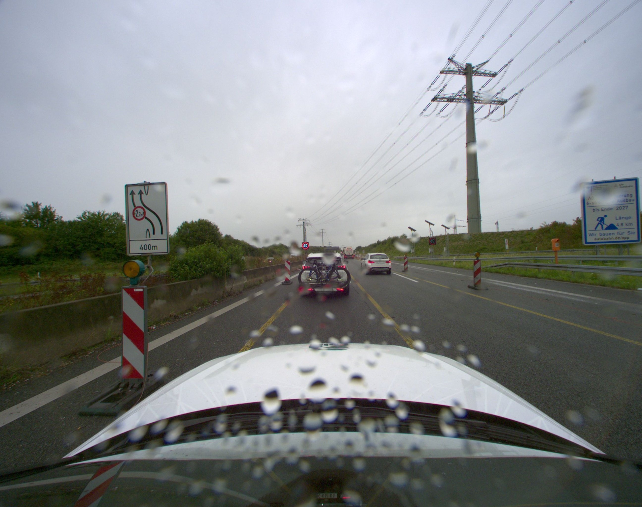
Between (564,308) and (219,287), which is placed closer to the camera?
(564,308)

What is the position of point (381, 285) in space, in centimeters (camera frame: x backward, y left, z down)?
(-1138, -264, 154)

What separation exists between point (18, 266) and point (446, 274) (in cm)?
6036

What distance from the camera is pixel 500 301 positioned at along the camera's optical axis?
285 inches

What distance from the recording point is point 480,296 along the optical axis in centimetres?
791

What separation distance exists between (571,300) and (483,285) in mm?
2729

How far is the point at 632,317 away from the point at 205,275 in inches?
431

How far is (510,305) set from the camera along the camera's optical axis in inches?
261

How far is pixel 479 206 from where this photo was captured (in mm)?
73799

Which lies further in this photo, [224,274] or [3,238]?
[3,238]

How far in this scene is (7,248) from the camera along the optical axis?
3769cm

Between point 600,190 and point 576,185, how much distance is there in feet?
4.01

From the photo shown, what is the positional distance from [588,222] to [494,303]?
16.0 m

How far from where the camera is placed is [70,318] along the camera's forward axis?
3869 mm

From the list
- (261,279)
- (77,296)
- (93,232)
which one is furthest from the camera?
(93,232)

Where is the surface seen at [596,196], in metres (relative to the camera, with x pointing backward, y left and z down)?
(-15.96, -18.02, -3.66)

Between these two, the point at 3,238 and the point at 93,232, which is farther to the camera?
the point at 93,232

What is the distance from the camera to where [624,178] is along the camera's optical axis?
613 inches

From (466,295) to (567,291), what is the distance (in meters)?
3.73

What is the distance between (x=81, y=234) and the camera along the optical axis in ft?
147

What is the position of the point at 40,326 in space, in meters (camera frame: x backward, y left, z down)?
(-3.46, 4.10, 1.06)

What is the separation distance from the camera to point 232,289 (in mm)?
9095

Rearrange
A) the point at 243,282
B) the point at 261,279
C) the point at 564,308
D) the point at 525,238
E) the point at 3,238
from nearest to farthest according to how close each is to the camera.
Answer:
1. the point at 564,308
2. the point at 243,282
3. the point at 261,279
4. the point at 3,238
5. the point at 525,238
